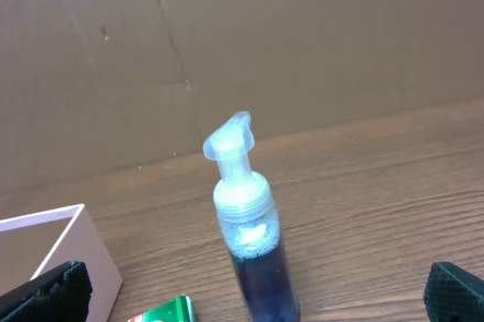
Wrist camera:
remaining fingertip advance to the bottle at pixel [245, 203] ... 13.0 centimetres
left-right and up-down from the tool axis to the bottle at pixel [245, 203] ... left 0.6 centimetres, down 5.9 centimetres
